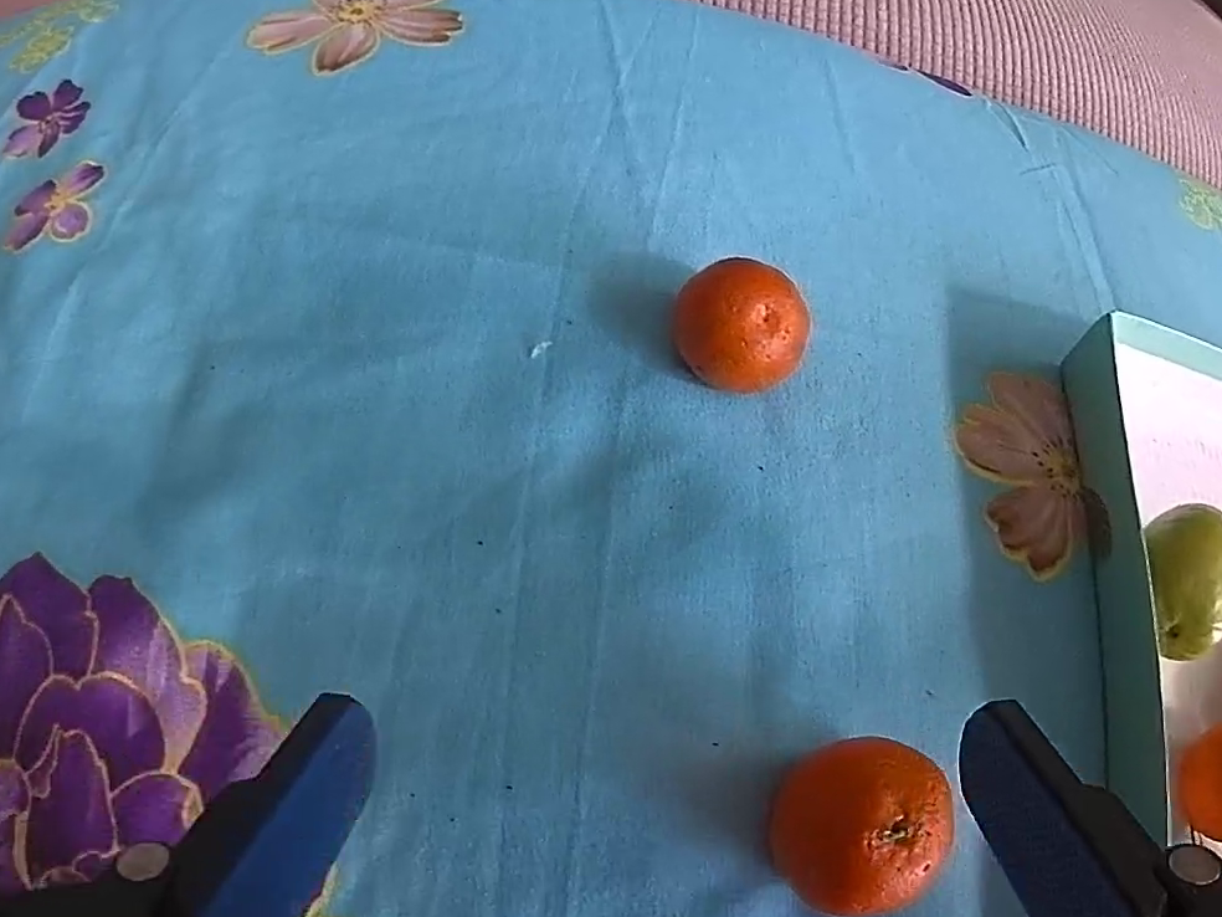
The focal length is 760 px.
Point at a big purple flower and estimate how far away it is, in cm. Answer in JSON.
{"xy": [72, 733], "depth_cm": 12.7}
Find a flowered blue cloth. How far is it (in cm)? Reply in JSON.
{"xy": [210, 357], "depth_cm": 17.7}
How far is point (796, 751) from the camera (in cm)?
16.1
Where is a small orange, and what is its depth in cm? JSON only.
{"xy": [742, 323], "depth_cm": 18.5}
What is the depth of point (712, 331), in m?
0.187
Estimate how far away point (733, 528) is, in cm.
18.4
